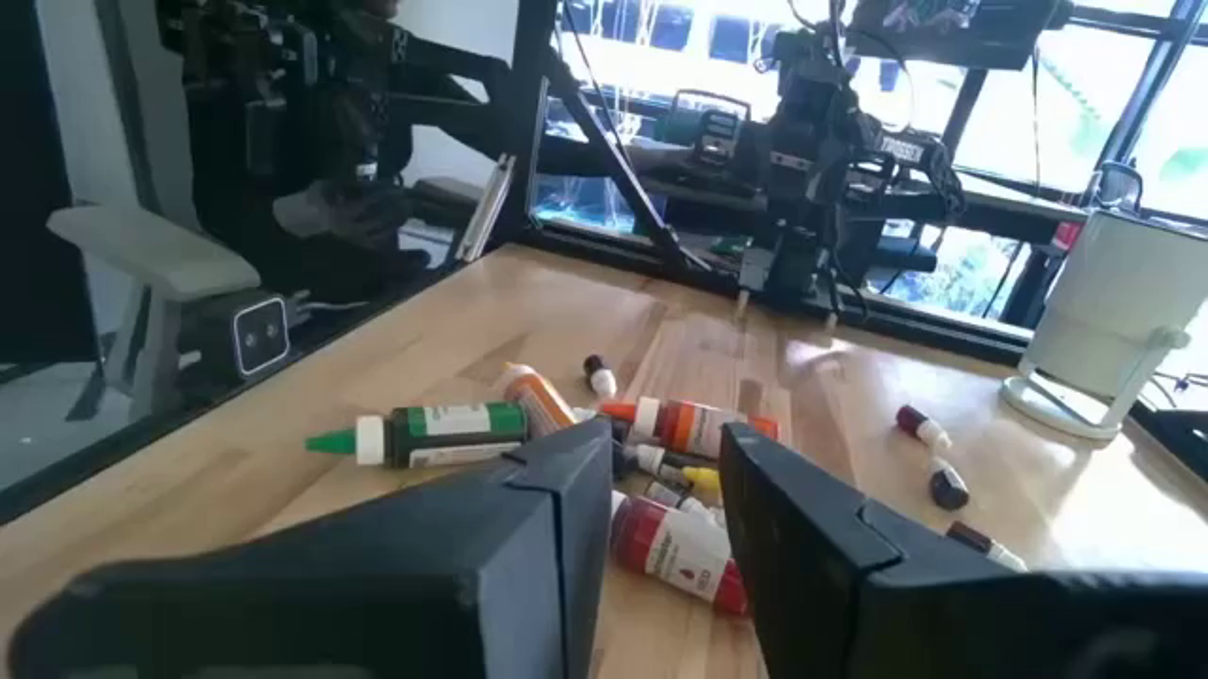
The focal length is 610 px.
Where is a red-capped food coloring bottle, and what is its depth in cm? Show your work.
Location: (669, 546)
Edges: (670, 584), (700, 519)
Size in the image = √((700 − 670)² + (584 − 519)²) = 72 px
Real size ≈ 3.4 cm
Depth = focal length × real size ÷ size in the image = 610 × 3.4 ÷ 72 = 28.8 cm
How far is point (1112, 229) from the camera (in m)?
0.527
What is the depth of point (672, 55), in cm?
320.8
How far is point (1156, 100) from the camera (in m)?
3.062
